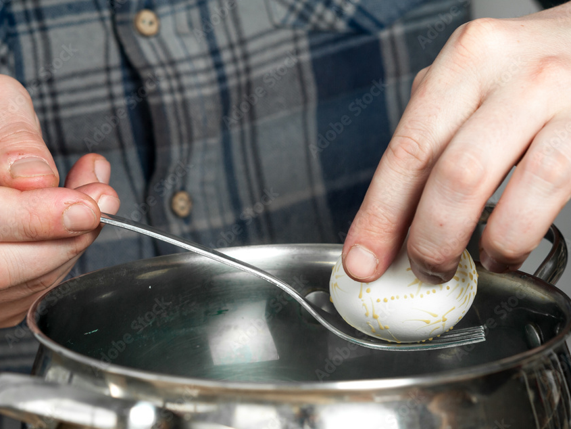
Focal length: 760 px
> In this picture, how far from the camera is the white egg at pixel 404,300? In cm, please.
approximately 29.0 cm
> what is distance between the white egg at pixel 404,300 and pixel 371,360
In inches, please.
approximately 1.5 in
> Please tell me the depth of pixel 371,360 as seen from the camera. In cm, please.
approximately 31.5 cm
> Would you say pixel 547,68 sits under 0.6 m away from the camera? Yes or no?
yes
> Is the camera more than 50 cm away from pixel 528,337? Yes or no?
no
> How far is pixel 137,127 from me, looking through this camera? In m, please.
approximately 0.412 m
